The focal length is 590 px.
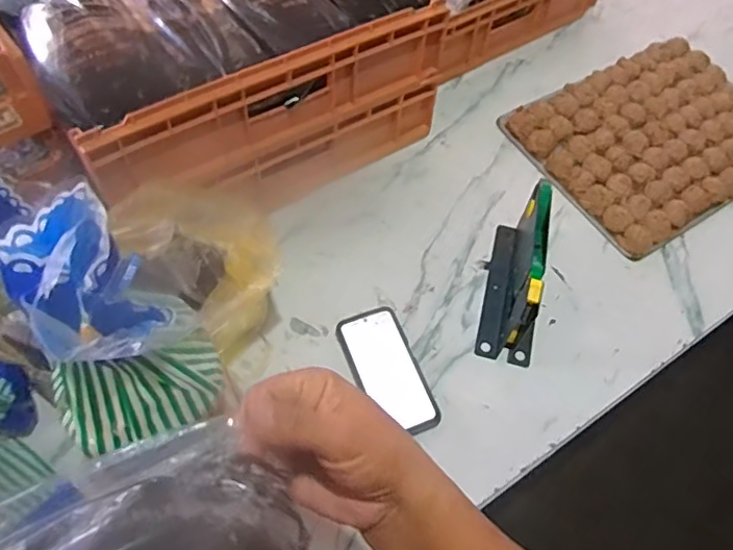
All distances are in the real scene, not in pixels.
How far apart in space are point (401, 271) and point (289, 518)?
22.33 inches

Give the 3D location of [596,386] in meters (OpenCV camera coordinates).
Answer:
(0.294, 0.144, 0.738)

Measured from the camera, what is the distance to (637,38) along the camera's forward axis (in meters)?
1.135

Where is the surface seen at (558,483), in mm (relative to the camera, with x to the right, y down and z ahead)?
(562, 610, 1690)

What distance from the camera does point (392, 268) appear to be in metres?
0.824

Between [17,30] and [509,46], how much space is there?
79.1cm

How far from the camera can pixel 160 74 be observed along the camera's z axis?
0.663 metres

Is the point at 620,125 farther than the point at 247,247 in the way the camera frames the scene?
Yes

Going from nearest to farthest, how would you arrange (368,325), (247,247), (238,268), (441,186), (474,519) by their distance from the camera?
(474,519), (247,247), (238,268), (368,325), (441,186)

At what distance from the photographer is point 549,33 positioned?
1117 mm

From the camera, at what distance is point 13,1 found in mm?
727

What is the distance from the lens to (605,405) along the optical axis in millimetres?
728

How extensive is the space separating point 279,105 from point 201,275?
9.15 inches

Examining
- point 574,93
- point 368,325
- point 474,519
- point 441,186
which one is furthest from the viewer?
point 574,93

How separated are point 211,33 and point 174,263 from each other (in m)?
0.279

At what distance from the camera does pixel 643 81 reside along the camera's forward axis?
1.024 m

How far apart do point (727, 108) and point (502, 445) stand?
29.29 inches

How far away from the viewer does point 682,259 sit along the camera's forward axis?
33.62 inches

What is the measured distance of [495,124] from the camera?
3.233 ft

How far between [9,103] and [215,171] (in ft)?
0.784

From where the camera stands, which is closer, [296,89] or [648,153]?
[296,89]

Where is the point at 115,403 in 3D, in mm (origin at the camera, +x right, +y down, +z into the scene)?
(-179, 92, 429)

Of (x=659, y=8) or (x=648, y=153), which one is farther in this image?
(x=659, y=8)
